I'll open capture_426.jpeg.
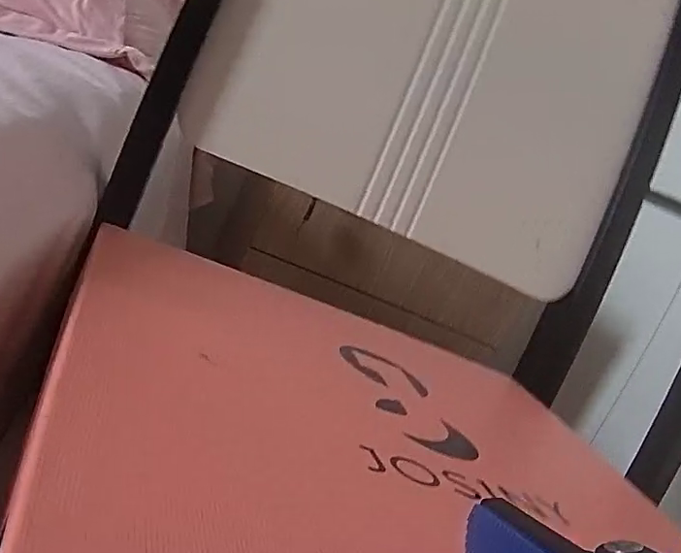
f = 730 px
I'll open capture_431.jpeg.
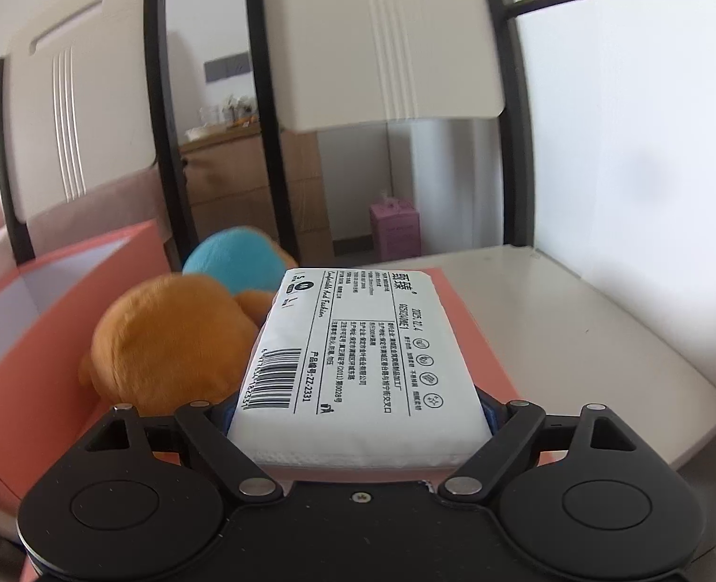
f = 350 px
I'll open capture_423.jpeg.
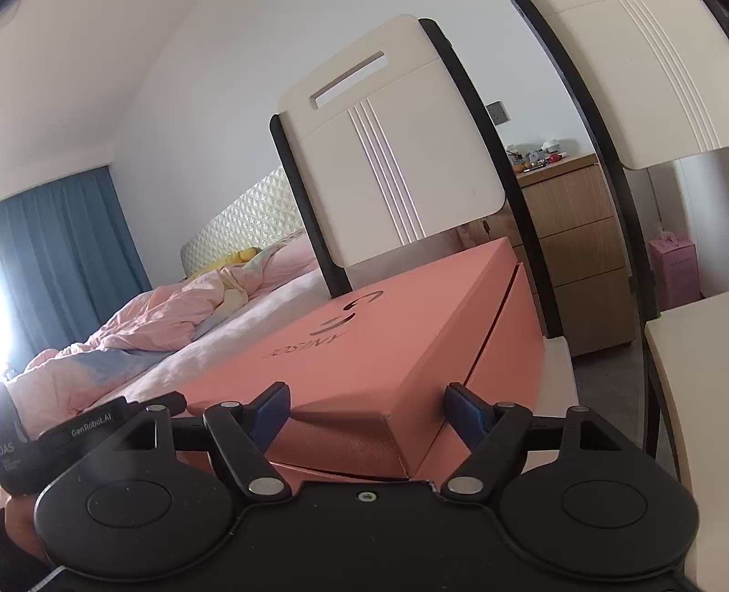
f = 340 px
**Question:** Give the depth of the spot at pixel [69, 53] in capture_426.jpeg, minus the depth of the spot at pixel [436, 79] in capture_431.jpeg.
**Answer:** 316 mm

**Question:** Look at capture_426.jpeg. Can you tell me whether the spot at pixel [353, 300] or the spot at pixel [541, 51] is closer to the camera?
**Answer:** the spot at pixel [541, 51]

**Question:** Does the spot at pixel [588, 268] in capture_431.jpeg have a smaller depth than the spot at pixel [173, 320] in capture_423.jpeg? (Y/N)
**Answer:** Y

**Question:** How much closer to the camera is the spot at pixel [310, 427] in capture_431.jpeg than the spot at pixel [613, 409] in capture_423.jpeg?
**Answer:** 575 mm

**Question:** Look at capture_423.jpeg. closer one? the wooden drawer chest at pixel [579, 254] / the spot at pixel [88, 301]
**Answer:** the wooden drawer chest at pixel [579, 254]

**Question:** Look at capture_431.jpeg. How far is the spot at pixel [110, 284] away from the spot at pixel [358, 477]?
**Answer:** 286 mm

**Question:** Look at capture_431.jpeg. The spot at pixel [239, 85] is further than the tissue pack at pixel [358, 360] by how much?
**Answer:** 932 mm

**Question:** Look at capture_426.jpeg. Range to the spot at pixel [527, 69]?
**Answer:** 457 mm

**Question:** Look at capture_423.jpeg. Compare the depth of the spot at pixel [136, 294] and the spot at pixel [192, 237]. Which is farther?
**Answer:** the spot at pixel [136, 294]

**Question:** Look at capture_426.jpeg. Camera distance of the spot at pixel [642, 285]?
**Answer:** 1198 mm

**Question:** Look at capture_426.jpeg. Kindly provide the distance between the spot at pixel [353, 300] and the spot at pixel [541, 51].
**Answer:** 534 mm

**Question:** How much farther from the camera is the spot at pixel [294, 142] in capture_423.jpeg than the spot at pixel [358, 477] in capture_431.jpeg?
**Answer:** 431 mm

